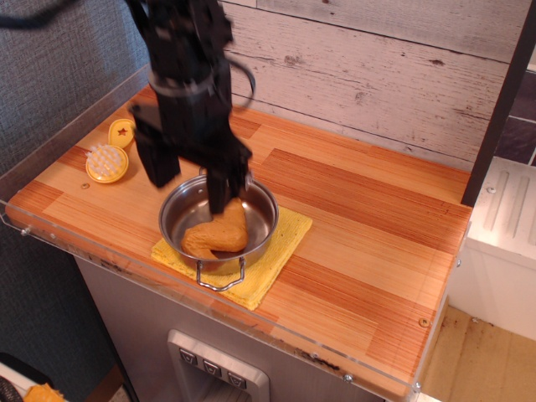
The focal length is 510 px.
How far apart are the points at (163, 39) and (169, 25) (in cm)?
0.9
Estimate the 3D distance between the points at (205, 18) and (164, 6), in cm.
3.9
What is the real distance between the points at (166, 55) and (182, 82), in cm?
1.8
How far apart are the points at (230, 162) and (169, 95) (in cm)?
6.3
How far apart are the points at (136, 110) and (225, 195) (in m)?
0.09
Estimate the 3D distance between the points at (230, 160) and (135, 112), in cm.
7.9
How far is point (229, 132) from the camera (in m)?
0.35
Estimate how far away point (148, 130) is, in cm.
36.8
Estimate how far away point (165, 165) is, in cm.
39.4
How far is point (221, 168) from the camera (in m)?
0.34
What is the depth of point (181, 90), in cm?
30.4
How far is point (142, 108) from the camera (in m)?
0.36
